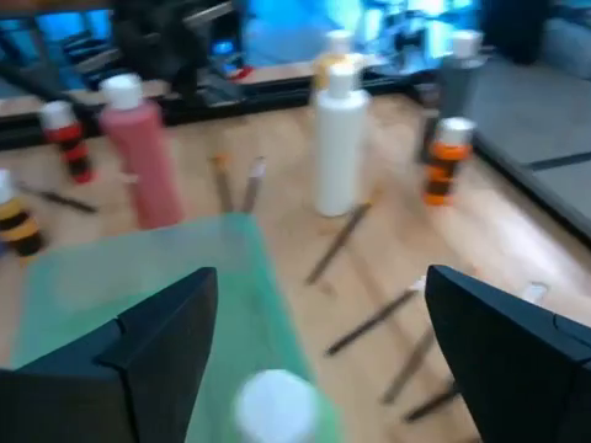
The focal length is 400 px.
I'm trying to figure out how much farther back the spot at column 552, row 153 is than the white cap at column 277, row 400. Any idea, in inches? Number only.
77.0
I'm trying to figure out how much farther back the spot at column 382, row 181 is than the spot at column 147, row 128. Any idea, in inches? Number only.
5.7
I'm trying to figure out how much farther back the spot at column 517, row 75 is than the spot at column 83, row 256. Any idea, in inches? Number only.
99.3
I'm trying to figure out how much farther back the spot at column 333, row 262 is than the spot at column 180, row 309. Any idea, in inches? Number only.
13.0
